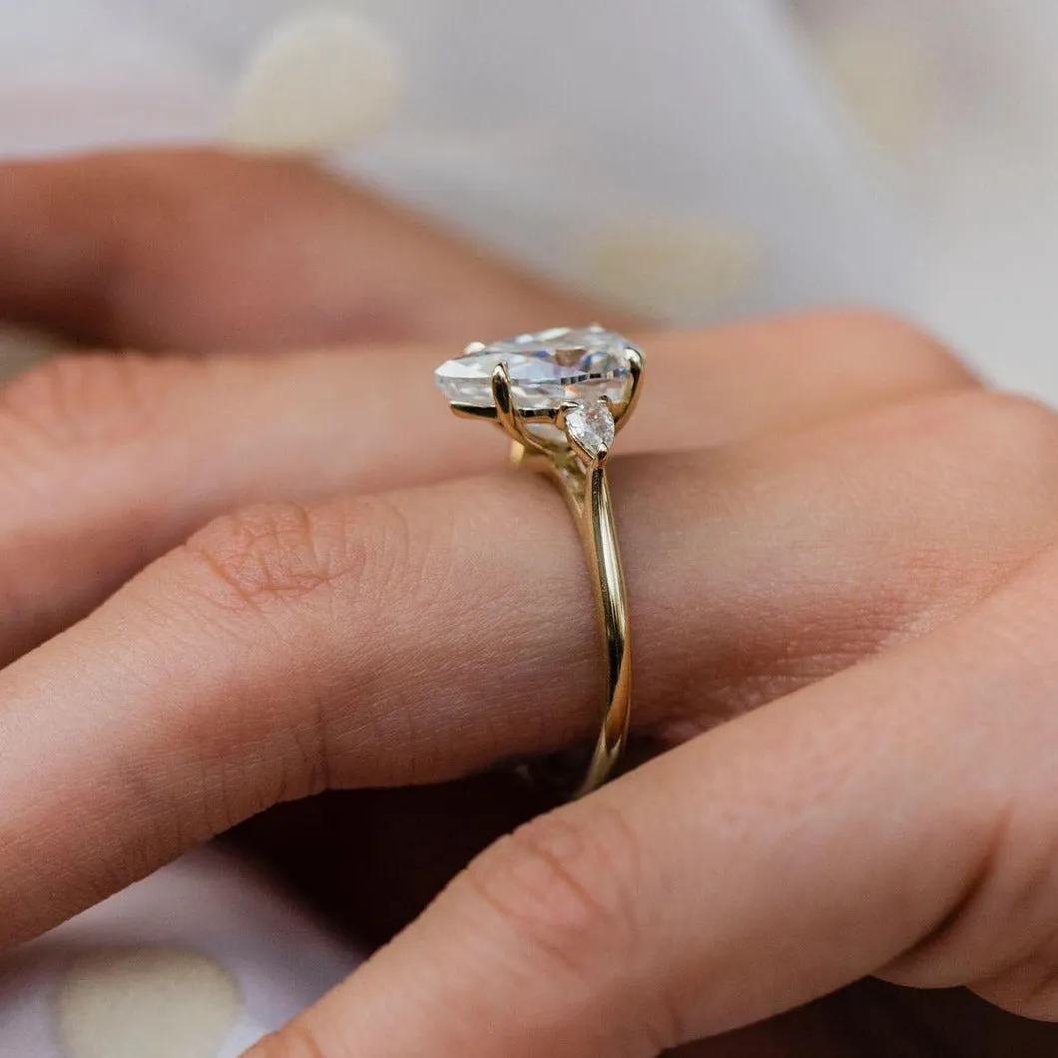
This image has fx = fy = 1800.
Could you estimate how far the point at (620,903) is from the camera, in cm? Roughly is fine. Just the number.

8

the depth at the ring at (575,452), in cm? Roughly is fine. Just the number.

9

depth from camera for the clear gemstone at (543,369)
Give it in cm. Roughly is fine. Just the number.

9

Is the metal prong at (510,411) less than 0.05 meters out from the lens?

No.

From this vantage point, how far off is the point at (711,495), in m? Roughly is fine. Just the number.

0.10

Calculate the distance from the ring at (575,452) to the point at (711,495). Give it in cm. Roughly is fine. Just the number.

1

